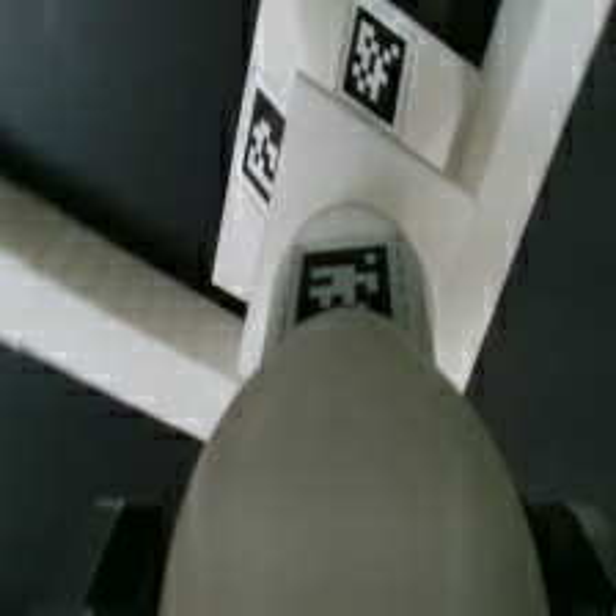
Report the depth value at the surface at <37, 402>. Give it in cm. Format: JSON
=> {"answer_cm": 21.4}
I want to know how far the surface at <67, 314> is from the camera. Give it in cm. Format: JSON
=> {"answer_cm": 16.8}
What's the z-distance of the surface at <67, 243> from the camera, in cm? Format: JSON
=> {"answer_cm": 17.3}
What's the camera's distance to the surface at <152, 246>, in cm? Format: JSON
=> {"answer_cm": 19.4}
What is the true 3D distance from the surface at <37, 402> to the surface at <67, 243>, in cm? Format: JSON
=> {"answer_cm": 7.0}
